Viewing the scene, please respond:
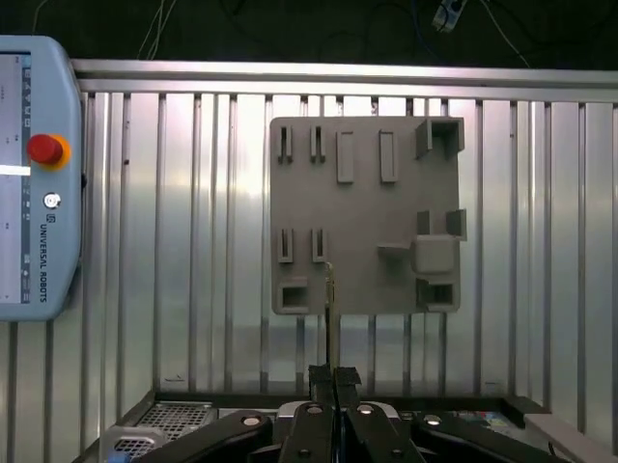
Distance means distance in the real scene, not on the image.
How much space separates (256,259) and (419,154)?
211mm

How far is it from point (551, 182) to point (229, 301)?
1.274ft

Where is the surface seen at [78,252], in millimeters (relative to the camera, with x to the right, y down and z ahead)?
(-238, 16, 395)

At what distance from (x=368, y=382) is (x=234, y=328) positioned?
16.0 centimetres

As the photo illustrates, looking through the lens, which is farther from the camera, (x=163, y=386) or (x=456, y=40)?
(x=456, y=40)

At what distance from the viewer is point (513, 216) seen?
43.0 cm

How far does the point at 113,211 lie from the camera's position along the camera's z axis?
423 millimetres

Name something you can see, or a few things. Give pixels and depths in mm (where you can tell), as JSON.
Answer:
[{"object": "teach pendant", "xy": [29, 184], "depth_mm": 391}, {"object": "ram", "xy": [330, 304]}, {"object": "plate", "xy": [367, 213], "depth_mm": 420}]

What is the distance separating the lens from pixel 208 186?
426 millimetres

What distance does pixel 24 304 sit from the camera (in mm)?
388

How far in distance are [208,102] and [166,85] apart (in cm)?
5.1

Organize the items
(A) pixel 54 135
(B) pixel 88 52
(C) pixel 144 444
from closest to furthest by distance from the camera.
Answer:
(C) pixel 144 444, (A) pixel 54 135, (B) pixel 88 52

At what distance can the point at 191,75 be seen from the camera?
16.87 inches

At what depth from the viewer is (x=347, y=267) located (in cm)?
41.9

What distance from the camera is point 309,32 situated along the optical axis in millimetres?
1263

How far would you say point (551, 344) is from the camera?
1.398 ft

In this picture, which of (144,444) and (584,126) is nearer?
(144,444)

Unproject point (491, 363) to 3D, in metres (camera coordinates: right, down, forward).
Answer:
(0.205, 0.141, 0.425)
